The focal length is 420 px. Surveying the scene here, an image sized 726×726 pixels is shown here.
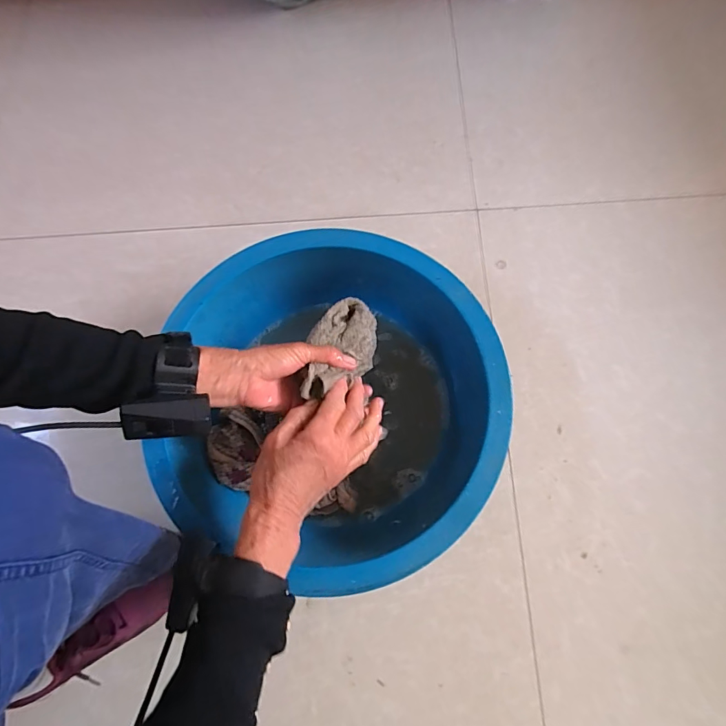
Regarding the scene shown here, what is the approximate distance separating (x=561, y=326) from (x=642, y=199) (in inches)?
9.23

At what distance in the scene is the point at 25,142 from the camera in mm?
766

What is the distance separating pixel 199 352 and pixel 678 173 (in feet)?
2.33

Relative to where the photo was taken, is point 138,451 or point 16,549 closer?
point 16,549

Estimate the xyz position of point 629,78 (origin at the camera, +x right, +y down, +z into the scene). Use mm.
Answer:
(418, -446, 666)

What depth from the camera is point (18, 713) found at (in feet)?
1.54

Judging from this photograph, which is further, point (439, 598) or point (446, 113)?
point (446, 113)

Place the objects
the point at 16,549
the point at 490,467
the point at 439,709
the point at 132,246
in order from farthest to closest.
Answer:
the point at 132,246 > the point at 439,709 > the point at 490,467 > the point at 16,549

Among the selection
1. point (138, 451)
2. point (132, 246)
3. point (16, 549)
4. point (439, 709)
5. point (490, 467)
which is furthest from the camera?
point (132, 246)

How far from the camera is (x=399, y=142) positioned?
26.55 inches

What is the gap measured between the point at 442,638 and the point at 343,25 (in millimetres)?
976

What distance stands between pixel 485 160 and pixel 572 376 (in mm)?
357

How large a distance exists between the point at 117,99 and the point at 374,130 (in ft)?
1.57

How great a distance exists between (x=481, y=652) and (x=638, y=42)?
916 mm

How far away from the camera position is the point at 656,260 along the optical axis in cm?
59.3

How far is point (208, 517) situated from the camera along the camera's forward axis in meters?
0.46

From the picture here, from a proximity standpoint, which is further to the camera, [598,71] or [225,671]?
[598,71]

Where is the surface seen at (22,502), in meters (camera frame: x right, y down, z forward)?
(-0.168, 0.069, 0.209)

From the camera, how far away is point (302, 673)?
1.595 feet

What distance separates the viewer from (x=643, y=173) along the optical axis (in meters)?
0.63

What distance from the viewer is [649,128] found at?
64.3 centimetres

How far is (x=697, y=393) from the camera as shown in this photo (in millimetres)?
547

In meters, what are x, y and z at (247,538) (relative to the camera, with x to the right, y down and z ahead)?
(-0.094, 0.143, 0.344)
